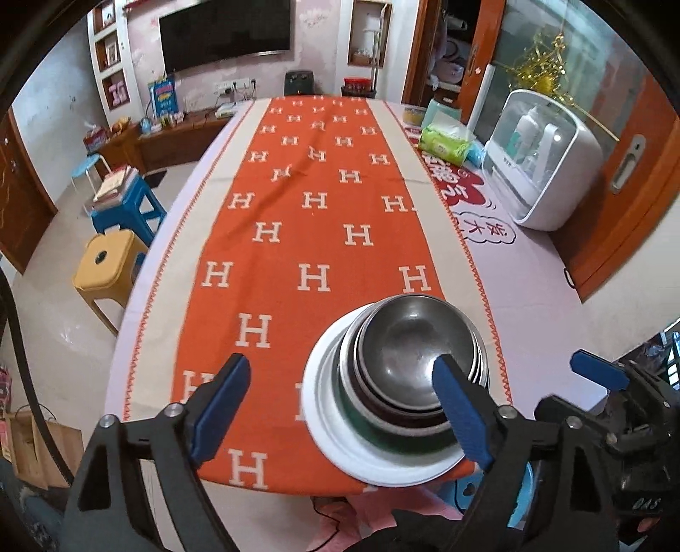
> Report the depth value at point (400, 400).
200 mm
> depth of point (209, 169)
508 mm
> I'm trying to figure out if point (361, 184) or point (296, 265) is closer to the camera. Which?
Point (296, 265)
